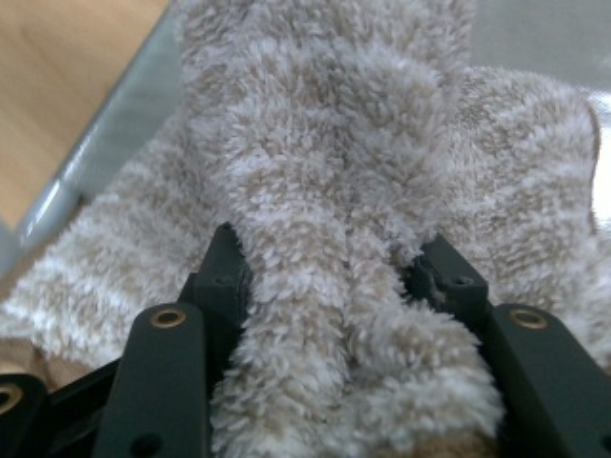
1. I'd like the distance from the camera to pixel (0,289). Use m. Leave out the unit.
0.121
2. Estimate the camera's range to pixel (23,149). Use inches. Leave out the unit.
5.9
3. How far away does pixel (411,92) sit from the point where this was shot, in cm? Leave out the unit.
8.2
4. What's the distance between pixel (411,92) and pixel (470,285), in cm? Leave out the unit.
3.8
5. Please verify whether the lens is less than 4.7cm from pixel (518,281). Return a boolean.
False
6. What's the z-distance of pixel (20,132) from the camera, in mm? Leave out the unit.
153
